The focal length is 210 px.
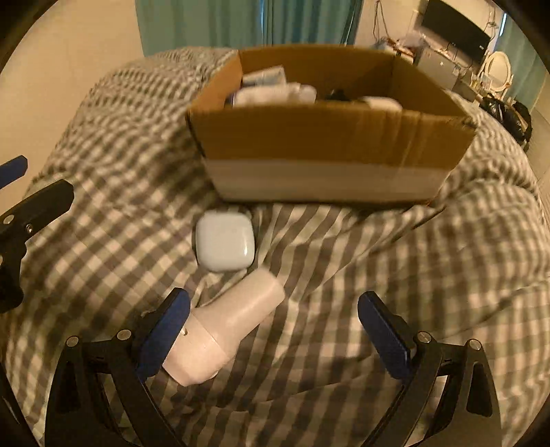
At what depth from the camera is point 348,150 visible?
0.12 metres

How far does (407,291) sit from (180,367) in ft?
0.48

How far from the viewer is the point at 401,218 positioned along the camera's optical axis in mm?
148

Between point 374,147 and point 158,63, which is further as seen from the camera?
point 158,63

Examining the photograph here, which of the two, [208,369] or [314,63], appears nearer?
[208,369]

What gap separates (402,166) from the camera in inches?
4.94

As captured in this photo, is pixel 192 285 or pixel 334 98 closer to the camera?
pixel 192 285

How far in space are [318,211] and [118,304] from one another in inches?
6.40

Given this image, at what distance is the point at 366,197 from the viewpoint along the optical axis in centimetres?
15.7

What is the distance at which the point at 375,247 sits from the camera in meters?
0.15

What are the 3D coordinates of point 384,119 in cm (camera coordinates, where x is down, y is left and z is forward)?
(-6.1, -6.1, 9.9)

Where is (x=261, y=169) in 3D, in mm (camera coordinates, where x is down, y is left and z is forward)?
(-39, 11, 143)

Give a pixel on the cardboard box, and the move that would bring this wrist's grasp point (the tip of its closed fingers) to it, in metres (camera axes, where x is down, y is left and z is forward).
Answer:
[326,144], offset (-0.086, -0.029, -0.009)

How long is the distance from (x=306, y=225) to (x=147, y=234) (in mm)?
121

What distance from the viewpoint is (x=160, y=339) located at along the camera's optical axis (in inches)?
2.75

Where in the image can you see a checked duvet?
[430,292]

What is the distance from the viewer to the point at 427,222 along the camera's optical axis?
0.14 meters

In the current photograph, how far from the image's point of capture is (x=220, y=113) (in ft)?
0.35

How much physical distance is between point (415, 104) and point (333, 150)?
14.6 cm
